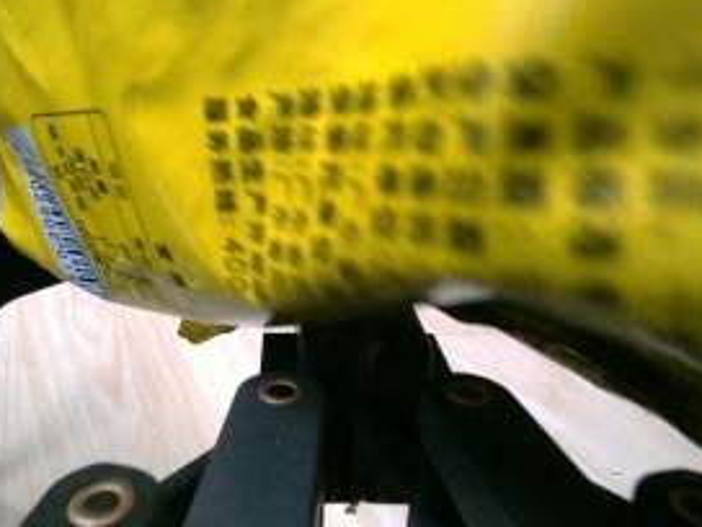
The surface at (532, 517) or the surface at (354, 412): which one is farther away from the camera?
The surface at (354, 412)
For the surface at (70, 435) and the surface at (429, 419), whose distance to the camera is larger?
The surface at (70, 435)
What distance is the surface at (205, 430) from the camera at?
25.5 centimetres
